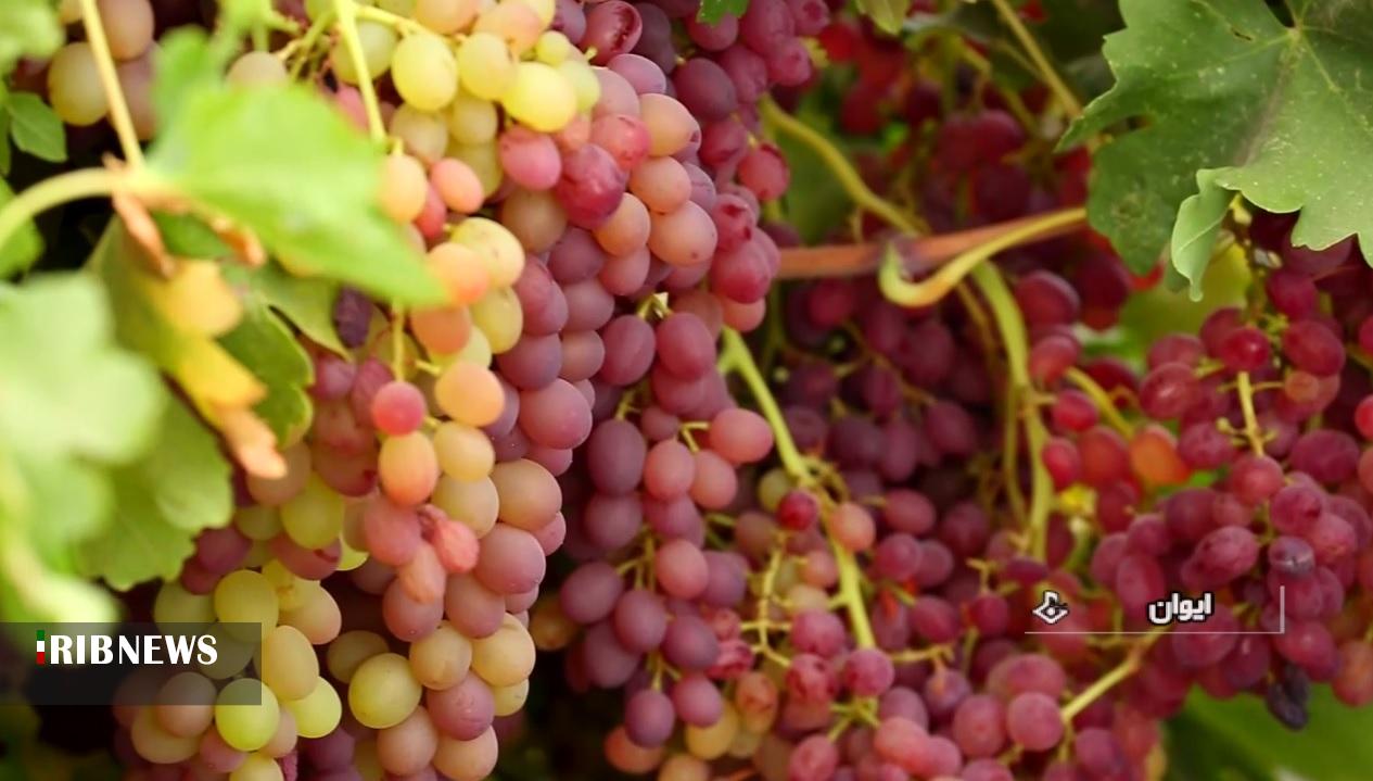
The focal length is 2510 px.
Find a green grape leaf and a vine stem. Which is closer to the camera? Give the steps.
Green grape leaf: pixel (288, 179), depth ≈ 45.7 cm
Vine stem: pixel (798, 471), depth ≈ 73.4 cm
Depths: 45.7 < 73.4
Answer: green grape leaf
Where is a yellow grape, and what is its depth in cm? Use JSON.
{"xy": [383, 692], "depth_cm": 59.2}
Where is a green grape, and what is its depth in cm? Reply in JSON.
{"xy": [76, 86], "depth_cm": 54.8}
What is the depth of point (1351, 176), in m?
0.65
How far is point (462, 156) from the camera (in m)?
0.56
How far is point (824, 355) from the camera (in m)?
0.80
